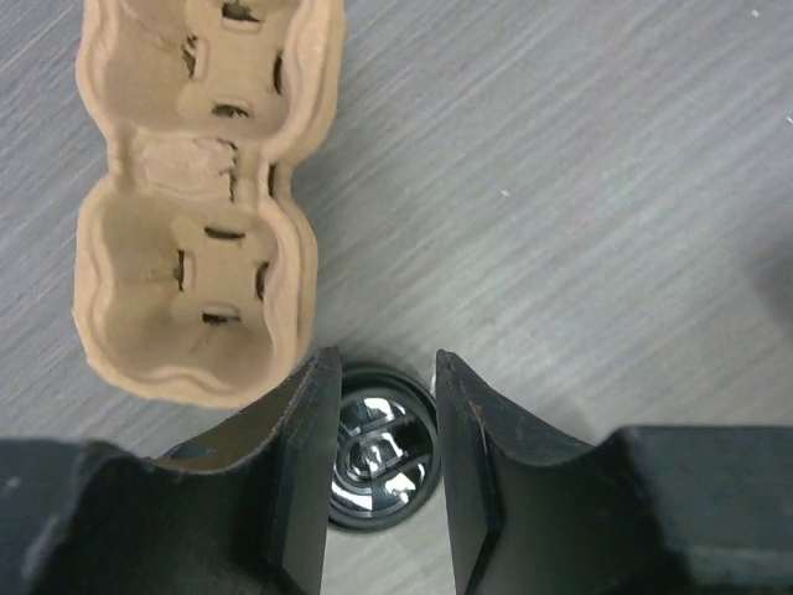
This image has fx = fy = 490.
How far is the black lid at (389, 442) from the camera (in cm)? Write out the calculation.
Physical size ≈ 8.0 cm
Edge pixels: (381, 528), (396, 371)
Apparent size = √((396 − 381)² + (528 − 371)²) = 158 px
Depth = focal length × physical size / apparent size = 490 × 8.0 / 158 = 24.8 cm
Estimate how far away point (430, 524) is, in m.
0.30
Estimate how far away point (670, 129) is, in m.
0.26
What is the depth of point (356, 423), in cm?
24.7
